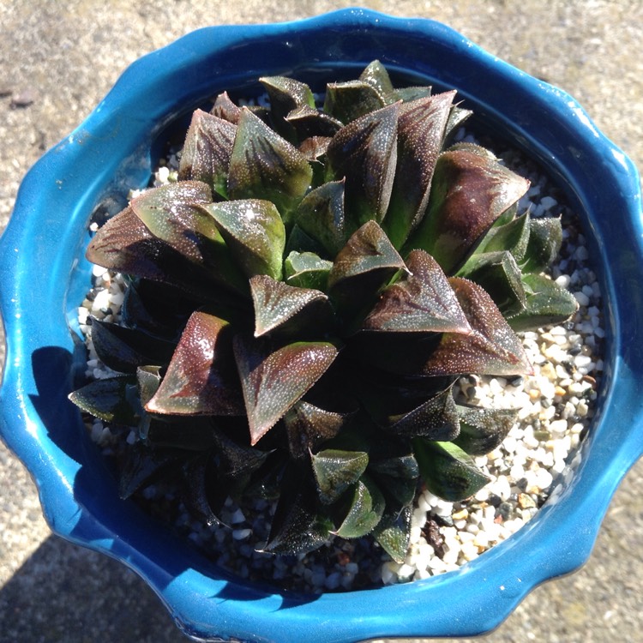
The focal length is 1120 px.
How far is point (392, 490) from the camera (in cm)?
21.5
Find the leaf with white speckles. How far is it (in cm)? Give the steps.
Position in the image: (277, 377)
Edge pixels: (246, 407), (328, 342)
Size in the image = sqrt((328 - 246)^2 + (407 - 342)^2) = 105 px
Real size ≈ 1.8 cm
Distance = focal length * real size / size in the image = 1120 * 1.8 / 105 = 19.2 cm
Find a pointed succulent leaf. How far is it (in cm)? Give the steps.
Position in the image: (416, 163)
Edge pixels: (397, 247), (431, 96)
Size in the image = sqrt((431 - 397)^2 + (247 - 96)^2) = 155 px
Real size ≈ 2.8 cm
Distance = focal length * real size / size in the image = 1120 * 2.8 / 155 = 20.2 cm
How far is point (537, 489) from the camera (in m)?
0.242
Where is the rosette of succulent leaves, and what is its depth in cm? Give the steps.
Position in the image: (321, 311)
Edge pixels: (183, 500), (468, 112)
Size in the image = sqrt((468 - 183)^2 + (500 - 112)^2) = 481 px
Real size ≈ 8.8 cm
Distance = focal length * real size / size in the image = 1120 * 8.8 / 481 = 20.5 cm
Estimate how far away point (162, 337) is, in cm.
22.5
